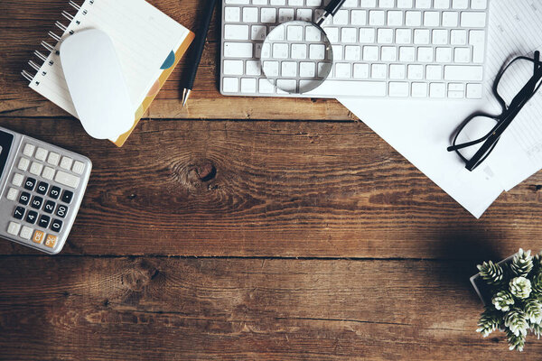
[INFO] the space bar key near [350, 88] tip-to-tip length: 85 mm
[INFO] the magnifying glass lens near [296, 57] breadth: 75 mm
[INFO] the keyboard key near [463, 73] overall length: 40 mm
